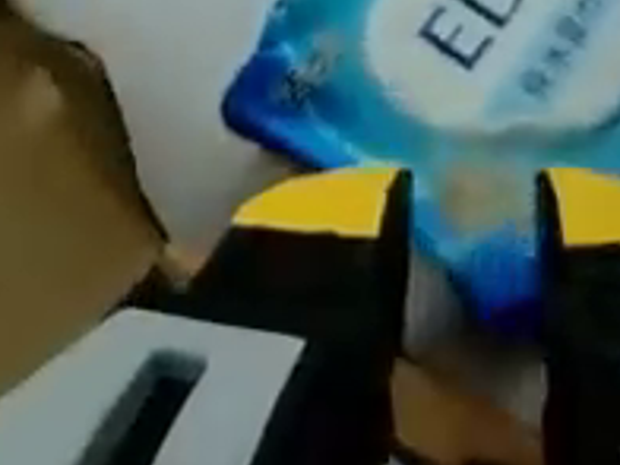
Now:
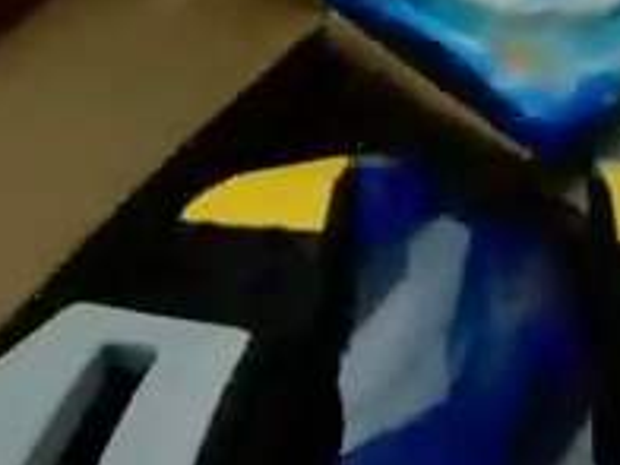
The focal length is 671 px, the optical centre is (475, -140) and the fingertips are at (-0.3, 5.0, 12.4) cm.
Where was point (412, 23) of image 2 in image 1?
[330, 155]
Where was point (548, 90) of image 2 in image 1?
[515, 248]
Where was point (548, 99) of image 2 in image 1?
[515, 262]
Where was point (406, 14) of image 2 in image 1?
[321, 141]
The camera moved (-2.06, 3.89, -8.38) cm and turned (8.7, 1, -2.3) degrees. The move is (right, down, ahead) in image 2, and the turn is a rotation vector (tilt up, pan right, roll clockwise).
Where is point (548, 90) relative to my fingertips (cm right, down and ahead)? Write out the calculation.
Same point in image 1: (515, 248)
Lens distortion: too large to triangulate
Estimated depth ≈ 21.1 cm
Right of the camera ≈ 2.4 cm
Down from the camera ≈ 7.6 cm
From the fingertips = (right, down, depth) - fingertips = (2.4, 7.6, 21.1) - (-0.3, 5.0, 12.4) = (2.7, 2.6, 8.7) cm
Between the fingers? no
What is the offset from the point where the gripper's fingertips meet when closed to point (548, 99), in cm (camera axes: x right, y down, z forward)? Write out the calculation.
Same point in image 1: (515, 262)
Lens distortion: too large to triangulate
Estimated depth ≈ 20.8 cm
Right of the camera ≈ 2.4 cm
Down from the camera ≈ 7.8 cm
From the fingertips = (right, down, depth) - fingertips = (2.4, 7.8, 20.8) - (-0.3, 5.0, 12.4) = (2.7, 2.8, 8.4) cm
Between the fingers? no
